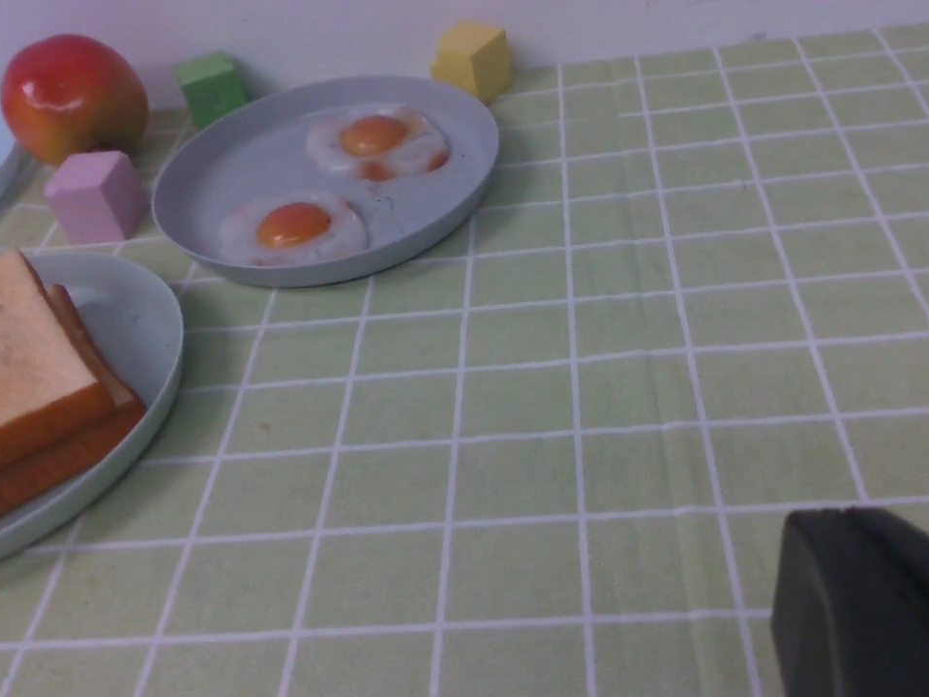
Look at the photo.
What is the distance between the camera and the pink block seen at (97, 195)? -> 45.5 cm
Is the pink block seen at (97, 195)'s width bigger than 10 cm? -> nope
